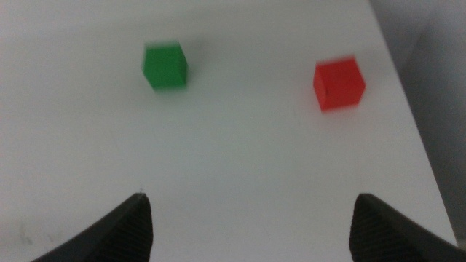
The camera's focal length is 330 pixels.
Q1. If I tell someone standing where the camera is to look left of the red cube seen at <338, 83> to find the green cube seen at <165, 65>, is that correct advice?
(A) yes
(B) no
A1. (A)

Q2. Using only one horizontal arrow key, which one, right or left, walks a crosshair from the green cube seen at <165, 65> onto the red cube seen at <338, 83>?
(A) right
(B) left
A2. (A)

